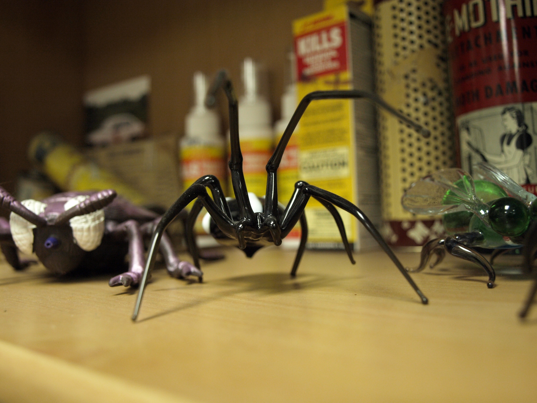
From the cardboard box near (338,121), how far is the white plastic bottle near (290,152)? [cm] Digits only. 4.3
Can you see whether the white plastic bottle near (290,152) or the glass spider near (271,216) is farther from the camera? white plastic bottle
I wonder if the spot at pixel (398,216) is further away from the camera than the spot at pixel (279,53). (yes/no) No
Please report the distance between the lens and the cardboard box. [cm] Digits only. 33.0
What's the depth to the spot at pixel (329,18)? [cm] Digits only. 33.0
